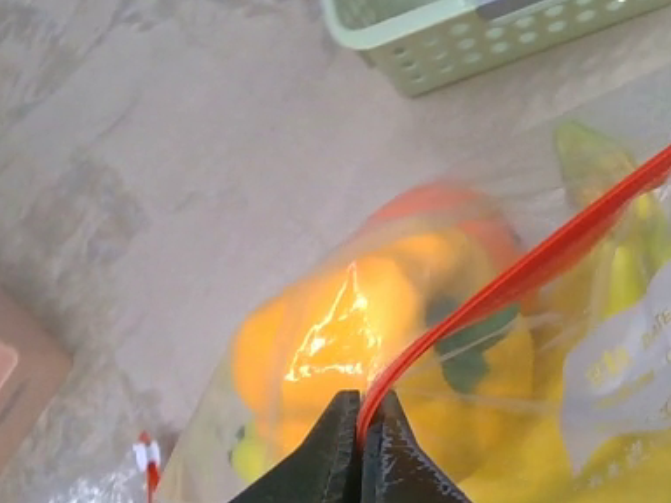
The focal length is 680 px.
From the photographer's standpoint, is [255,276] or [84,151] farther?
[84,151]

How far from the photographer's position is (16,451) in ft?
1.422

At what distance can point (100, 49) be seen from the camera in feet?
1.558

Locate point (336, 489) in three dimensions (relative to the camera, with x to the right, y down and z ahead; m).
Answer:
(0.000, 0.032, 0.090)

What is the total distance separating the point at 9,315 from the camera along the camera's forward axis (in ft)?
1.428

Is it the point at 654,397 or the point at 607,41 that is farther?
the point at 607,41

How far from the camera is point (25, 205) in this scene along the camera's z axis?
47.2cm

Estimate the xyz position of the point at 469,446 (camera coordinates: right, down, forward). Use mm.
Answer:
(34, 50, 170)

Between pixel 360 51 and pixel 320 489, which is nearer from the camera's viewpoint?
pixel 320 489

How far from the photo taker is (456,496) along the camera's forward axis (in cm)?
8.8

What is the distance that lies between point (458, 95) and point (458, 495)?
0.308m

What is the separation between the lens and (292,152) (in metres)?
0.402

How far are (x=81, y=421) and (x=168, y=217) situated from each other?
5.28 inches

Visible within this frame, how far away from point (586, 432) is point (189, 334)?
0.276m

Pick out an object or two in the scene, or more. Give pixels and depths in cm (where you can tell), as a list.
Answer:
- basket [535, 48]: 34.9 cm
- red zipper [535, 259]

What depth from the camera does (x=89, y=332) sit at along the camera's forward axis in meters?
0.431

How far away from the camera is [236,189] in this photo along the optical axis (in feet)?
1.350

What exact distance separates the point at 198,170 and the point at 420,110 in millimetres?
141
